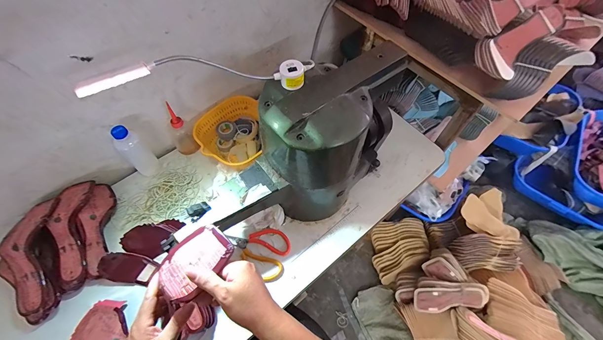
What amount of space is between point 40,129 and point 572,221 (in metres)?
2.130

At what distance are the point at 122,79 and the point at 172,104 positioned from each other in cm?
41.5

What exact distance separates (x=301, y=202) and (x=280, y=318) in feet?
1.238

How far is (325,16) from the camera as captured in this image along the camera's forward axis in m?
0.853

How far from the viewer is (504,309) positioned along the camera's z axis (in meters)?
1.123

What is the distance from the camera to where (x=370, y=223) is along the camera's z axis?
698 millimetres

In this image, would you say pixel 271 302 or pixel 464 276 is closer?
pixel 271 302

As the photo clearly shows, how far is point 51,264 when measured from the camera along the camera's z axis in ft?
2.182

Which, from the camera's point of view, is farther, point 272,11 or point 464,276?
point 464,276

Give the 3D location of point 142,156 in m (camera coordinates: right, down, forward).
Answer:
(-0.413, -0.035, 0.713)

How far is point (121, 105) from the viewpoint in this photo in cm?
66.0

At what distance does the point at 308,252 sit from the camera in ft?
2.186

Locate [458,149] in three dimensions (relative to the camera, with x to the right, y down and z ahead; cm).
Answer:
(62.8, -8.0, 109.6)

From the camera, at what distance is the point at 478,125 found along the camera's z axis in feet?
3.608

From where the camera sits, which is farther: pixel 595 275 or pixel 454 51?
pixel 595 275

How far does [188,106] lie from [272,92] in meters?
0.417

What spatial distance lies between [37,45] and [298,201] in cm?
59.4

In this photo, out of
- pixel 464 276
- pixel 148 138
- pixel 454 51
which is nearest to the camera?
pixel 454 51

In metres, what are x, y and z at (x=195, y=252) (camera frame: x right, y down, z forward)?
(-0.150, 0.117, 0.387)

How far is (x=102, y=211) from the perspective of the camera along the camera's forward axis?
0.656m

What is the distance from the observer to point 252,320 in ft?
1.075

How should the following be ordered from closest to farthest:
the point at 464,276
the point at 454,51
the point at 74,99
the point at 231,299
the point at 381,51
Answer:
1. the point at 231,299
2. the point at 381,51
3. the point at 74,99
4. the point at 454,51
5. the point at 464,276

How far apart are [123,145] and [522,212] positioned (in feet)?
6.112
